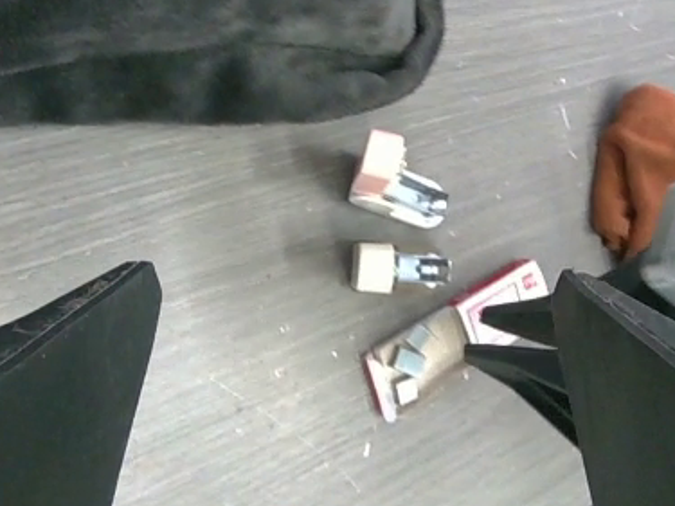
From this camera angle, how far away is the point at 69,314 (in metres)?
0.112

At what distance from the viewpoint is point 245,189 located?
353mm

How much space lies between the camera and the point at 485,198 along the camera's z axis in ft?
1.436

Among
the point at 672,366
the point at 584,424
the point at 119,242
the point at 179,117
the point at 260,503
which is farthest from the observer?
the point at 260,503

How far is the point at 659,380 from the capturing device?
97 mm

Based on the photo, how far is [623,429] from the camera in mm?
110

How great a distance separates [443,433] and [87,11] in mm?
306

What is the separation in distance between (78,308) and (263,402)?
255mm

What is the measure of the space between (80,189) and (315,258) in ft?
0.405

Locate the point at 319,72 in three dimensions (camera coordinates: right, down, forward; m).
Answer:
(-0.008, -0.081, 0.314)

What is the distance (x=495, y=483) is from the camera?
44.5 cm

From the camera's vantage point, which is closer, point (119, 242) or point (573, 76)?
point (119, 242)

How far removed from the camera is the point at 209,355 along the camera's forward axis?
346 mm

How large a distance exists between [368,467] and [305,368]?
0.070 m

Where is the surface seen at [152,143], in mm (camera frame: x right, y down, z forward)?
(-86, -51, 329)

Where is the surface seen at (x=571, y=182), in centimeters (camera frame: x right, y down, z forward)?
(16.1, -4.9, 47.9)

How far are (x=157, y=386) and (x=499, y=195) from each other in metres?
0.237

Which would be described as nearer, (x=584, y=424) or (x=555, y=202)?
(x=584, y=424)

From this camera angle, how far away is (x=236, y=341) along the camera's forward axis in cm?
35.3

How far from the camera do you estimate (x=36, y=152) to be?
0.303 metres

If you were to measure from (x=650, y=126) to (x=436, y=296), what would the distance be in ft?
0.663

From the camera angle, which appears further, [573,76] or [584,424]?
[573,76]

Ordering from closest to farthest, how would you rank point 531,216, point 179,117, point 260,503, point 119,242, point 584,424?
1. point 584,424
2. point 179,117
3. point 119,242
4. point 260,503
5. point 531,216
